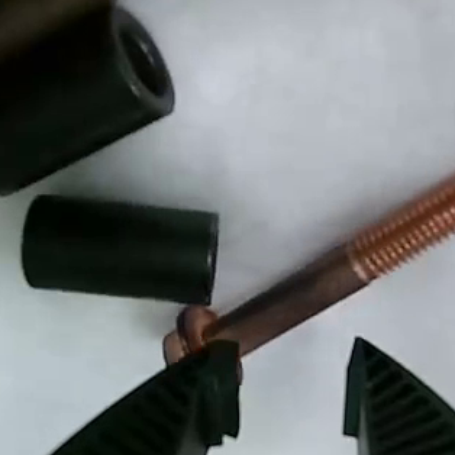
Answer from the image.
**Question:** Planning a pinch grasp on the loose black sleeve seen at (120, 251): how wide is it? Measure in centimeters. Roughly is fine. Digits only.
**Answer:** 2

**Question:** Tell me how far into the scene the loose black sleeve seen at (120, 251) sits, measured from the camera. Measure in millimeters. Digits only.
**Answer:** 122

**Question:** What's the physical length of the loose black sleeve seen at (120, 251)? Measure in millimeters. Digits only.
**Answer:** 36

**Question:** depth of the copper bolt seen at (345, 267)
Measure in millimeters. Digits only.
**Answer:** 135

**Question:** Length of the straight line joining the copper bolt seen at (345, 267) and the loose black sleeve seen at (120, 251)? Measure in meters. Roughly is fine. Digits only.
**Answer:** 0.05

